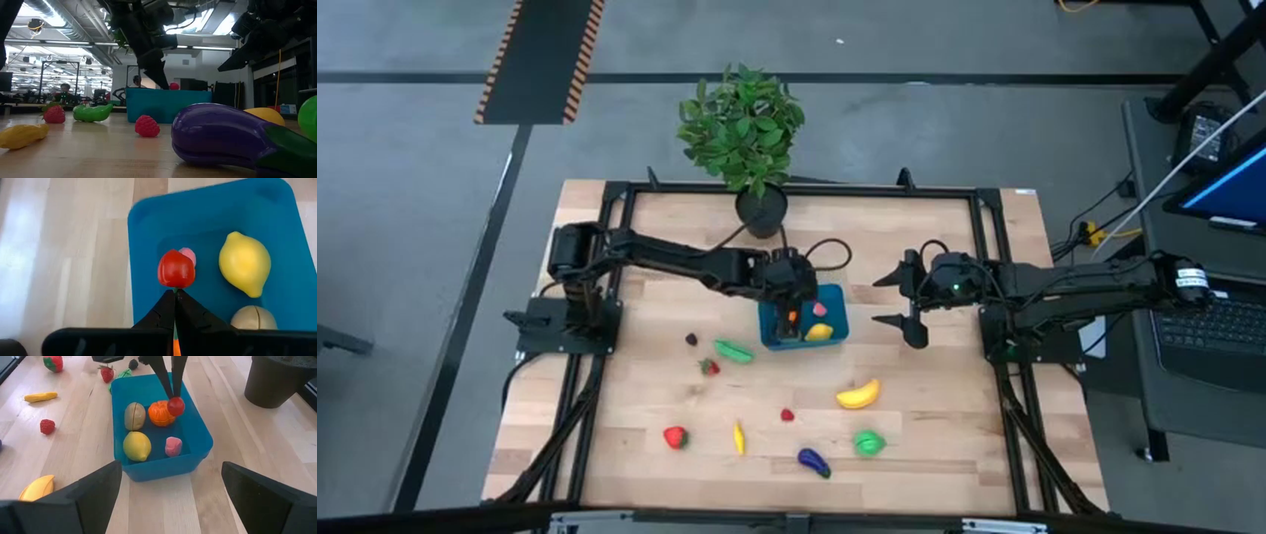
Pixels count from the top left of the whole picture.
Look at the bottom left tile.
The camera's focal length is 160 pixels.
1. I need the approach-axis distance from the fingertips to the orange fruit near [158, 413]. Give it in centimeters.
around 19.0 cm
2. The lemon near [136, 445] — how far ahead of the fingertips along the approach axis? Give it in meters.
around 0.127 m
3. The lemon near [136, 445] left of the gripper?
yes
